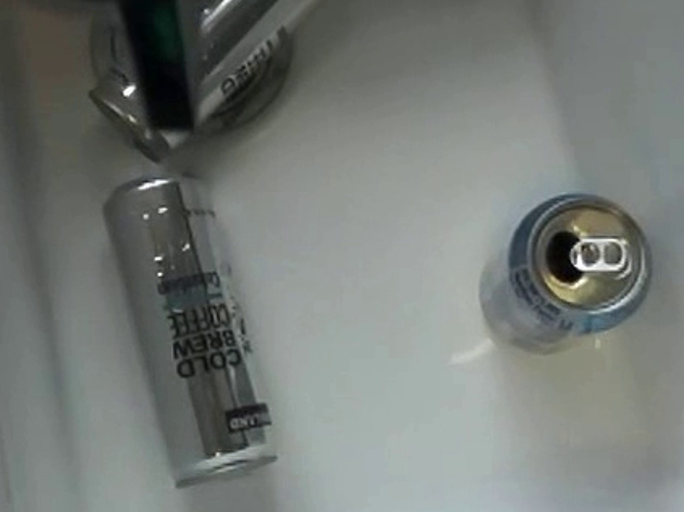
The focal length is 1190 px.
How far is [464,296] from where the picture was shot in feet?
1.420

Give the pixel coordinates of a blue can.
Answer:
[570, 268]

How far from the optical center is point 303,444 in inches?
16.48

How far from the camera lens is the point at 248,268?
42.4 centimetres

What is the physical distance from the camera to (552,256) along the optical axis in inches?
16.21

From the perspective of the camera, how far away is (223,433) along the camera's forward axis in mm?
402
